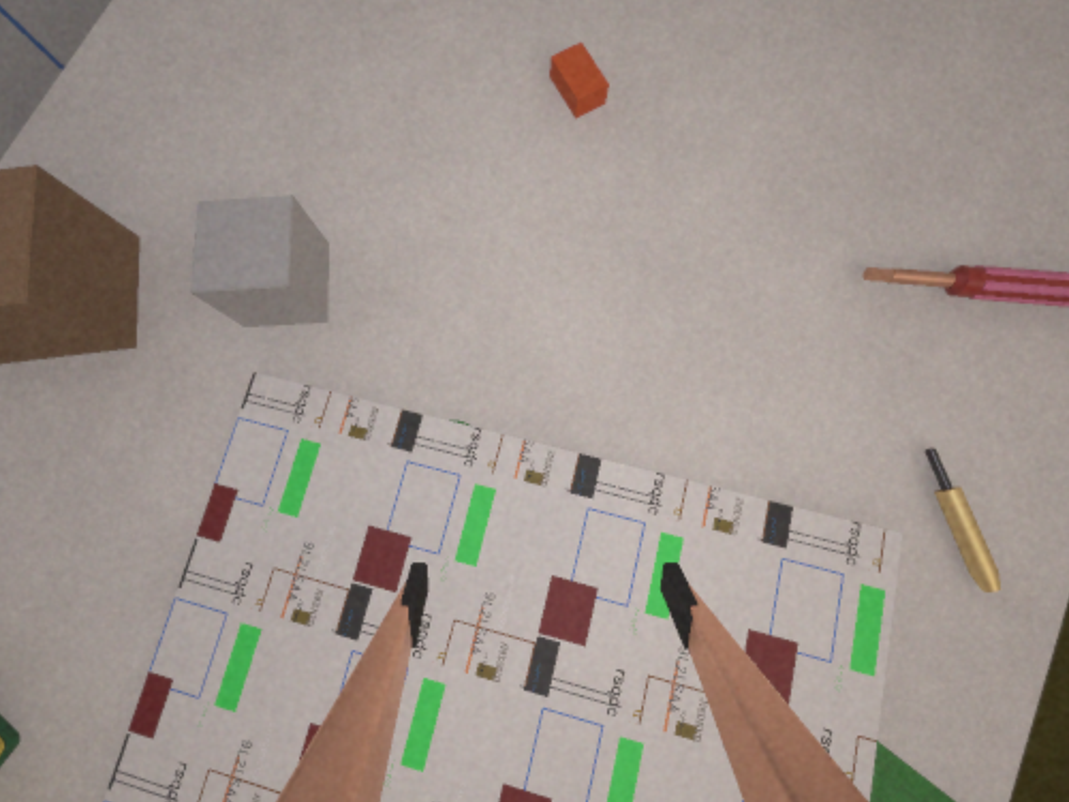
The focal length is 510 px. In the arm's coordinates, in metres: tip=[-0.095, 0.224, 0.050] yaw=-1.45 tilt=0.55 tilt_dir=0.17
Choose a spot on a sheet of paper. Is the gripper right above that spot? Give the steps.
Sheet of paper: at (514, 704)
Where the gripper would land: (540, 560)
Gap right in the image: about -0.011 m
Gap up in the image: about -0.057 m
Image right, in the arm's axes = (cos(yaw), sin(yaw)) = (cos(-1.45), sin(-1.45)) = (0.121, -0.993)
Image up, in the arm's axes = (-sin(yaw), cos(yaw)) = (0.993, 0.121)
Move = gap right * image right + gap up * image up = -0.011 * (0.121, -0.993) + (-0.057) * (0.993, 0.121) = (-0.058, 0.004) m
Goal = tip + move = (-0.095, 0.224) + (-0.058, 0.004) = (-0.153, 0.228) m
Length of the move = sqrt((-0.058)^2 + 0.004^2) = 0.058 m
Lined up (within 0.02 m)? 0.058 >= 0.02, so no
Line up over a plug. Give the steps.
Plug: at (965, 529)
Where the gripper would land: (540, 560)
Gap right in the image: about 0.174 m
Gap up in the image: about 0.014 m
Image right, in the arm's axes = (cos(yaw), sin(yaw)) = (cos(-1.45), sin(-1.45)) = (0.121, -0.993)
Image up, in the arm's axes = (-sin(yaw), cos(yaw)) = (0.993, 0.121)
Move = gap right * image right + gap up * image up = 0.174 * (0.121, -0.993) + 0.014 * (0.993, 0.121) = (0.035, -0.171) m
Goal = tip + move = (-0.095, 0.224) + (0.035, -0.171) = (-0.060, 0.053) m
Length of the move = sqrt(0.035^2 + (-0.171)^2) = 0.175 m
Already lined up (within 0.02 m)? 0.175 >= 0.02, so no
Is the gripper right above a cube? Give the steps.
Cube: at (261, 261)
Where the gripper would land: (540, 560)
Gap right in the image: about -0.113 m
Gap up in the image: about 0.122 m
Image right, in the arm's axes = (cos(yaw), sin(yaw)) = (cos(-1.45), sin(-1.45)) = (0.121, -0.993)
Image up, in the arm's axes = (-sin(yaw), cos(yaw)) = (0.993, 0.121)
Move = gap right * image right + gap up * image up = -0.113 * (0.121, -0.993) + 0.122 * (0.993, 0.121) = (0.107, 0.127) m
Goal = tip + move = (-0.095, 0.224) + (0.107, 0.127) = (0.012, 0.351) m
Length of the move = sqrt(0.107^2 + 0.127^2) = 0.166 m
Lined up (within 0.02 m)? 0.166 >= 0.02, so no
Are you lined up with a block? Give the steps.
Block: at (578, 80)
Where the gripper would land: (540, 560)
Gap right in the image: about 0.022 m
Gap up in the image: about 0.230 m
Image right, in the arm's axes = (cos(yaw), sin(yaw)) = (cos(-1.45), sin(-1.45)) = (0.121, -0.993)
Image up, in the arm's axes = (-sin(yaw), cos(yaw)) = (0.993, 0.121)
Move = gap right * image right + gap up * image up = 0.022 * (0.121, -0.993) + 0.230 * (0.993, 0.121) = (0.231, 0.006) m
Goal = tip + move = (-0.095, 0.224) + (0.231, 0.006) = (0.136, 0.230) m
Length of the move = sqrt(0.231^2 + 0.006^2) = 0.231 m
Lined up (within 0.02 m)? 0.231 >= 0.02, so no
